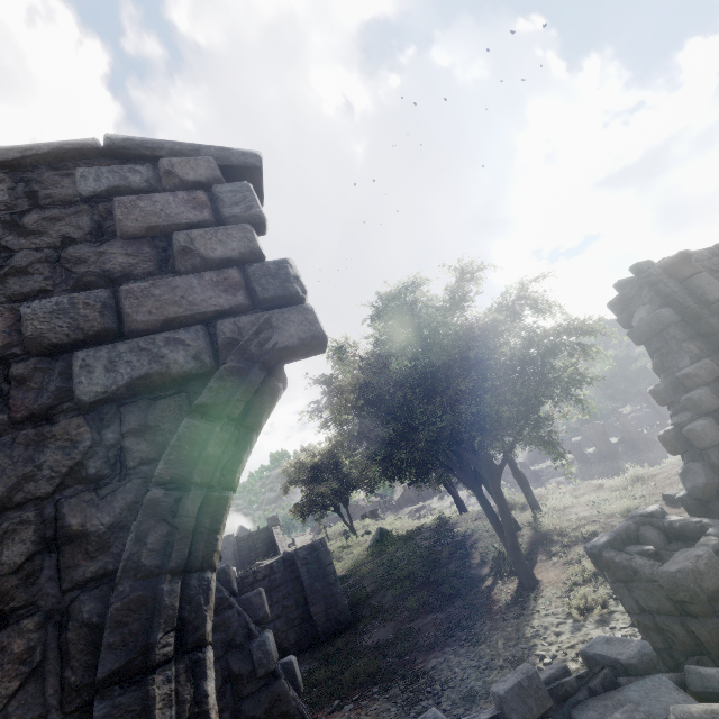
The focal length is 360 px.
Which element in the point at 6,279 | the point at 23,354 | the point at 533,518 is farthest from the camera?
the point at 533,518

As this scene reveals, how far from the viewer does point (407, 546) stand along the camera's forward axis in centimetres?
1873

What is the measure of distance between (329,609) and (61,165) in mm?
15212

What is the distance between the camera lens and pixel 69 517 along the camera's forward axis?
1594 mm

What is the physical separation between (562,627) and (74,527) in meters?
10.1

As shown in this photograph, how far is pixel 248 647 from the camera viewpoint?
388 cm

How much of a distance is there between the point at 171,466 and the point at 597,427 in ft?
186

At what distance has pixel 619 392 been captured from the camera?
186ft

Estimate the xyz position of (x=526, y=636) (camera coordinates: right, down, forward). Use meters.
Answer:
(3.82, 6.35, 8.24)

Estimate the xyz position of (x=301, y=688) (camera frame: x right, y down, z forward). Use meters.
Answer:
(-0.65, 3.71, 4.05)

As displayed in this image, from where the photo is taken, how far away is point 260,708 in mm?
3680

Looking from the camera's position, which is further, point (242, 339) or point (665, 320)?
point (665, 320)

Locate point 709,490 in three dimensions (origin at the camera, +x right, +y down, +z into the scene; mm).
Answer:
(5567, 2082, 5719)

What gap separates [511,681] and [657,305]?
24.6 ft

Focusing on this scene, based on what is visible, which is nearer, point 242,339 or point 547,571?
point 242,339

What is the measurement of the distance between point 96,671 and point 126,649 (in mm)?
142

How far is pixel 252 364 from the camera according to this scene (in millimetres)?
2086

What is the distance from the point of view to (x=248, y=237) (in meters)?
2.60

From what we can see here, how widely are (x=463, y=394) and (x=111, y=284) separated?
869 cm

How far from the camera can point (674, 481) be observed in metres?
13.5

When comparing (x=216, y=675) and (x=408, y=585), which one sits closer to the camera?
(x=216, y=675)

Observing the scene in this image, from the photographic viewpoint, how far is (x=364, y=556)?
21219mm

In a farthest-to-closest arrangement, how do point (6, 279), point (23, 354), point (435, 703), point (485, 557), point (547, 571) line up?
point (485, 557) → point (547, 571) → point (435, 703) → point (6, 279) → point (23, 354)
